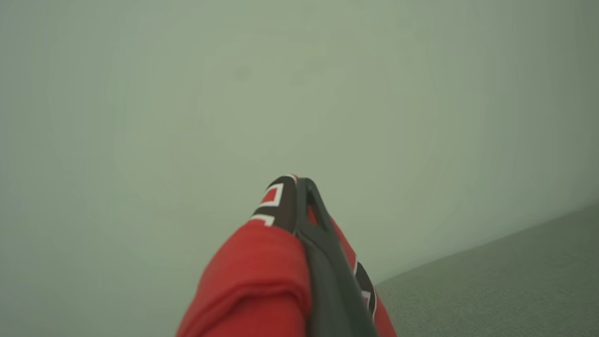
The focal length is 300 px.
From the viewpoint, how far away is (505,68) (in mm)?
507

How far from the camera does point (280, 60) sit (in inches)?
19.93

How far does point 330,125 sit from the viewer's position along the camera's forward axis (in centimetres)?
53.3

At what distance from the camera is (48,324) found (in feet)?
2.00

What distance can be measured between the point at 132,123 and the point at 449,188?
23.49 inches

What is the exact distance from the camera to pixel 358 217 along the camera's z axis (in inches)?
22.48

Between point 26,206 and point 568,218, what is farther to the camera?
point 26,206

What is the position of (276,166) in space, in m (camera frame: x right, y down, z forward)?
(-0.044, -0.004, 0.550)

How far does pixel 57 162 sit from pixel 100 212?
11.8 centimetres

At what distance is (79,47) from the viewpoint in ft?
1.60

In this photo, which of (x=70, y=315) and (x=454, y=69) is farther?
(x=70, y=315)

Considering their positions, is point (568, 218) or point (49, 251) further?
point (49, 251)

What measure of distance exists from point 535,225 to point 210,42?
61.8 cm

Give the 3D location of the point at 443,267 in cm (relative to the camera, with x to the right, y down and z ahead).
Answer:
(22.4, 15.3, 45.9)

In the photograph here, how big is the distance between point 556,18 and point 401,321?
1.880 feet

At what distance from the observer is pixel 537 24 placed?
0.49 meters

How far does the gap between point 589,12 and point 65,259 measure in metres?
1.08

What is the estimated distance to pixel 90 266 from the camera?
1.927ft

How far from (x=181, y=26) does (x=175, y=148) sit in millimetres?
211

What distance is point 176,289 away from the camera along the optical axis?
23.58 inches

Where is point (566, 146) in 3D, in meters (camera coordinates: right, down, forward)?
(0.507, -0.041, 0.537)
